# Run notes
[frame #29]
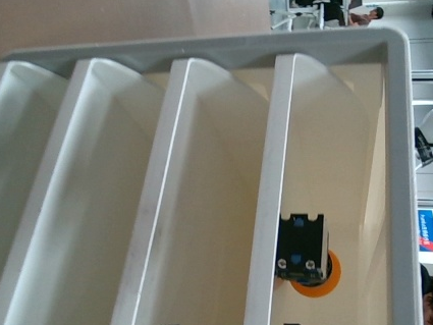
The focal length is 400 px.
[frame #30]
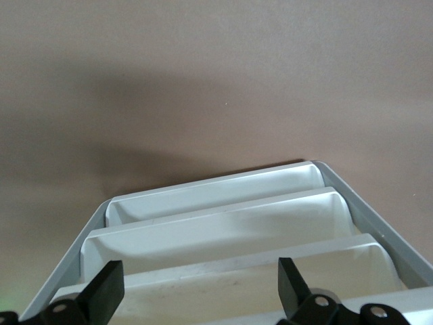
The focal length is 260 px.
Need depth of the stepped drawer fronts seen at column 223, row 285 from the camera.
198 millimetres.

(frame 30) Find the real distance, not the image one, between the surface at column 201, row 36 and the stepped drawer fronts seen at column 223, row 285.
233 millimetres.

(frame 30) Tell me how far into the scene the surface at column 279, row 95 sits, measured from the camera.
295 millimetres.

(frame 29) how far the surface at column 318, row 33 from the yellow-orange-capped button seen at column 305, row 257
134 millimetres.

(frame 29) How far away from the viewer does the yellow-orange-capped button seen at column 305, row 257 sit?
229 millimetres.

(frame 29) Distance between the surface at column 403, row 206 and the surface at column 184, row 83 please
147 millimetres.

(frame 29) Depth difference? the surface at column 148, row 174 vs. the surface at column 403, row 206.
49 millimetres.

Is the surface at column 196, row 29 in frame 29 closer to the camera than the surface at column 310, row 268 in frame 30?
No.

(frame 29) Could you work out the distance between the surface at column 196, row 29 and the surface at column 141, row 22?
210 millimetres.

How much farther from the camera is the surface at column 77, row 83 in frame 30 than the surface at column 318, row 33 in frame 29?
41 millimetres.

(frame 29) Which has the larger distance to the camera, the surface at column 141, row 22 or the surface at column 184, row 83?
The surface at column 141, row 22.

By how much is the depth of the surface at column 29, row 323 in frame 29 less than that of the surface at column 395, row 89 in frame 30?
75 millimetres.

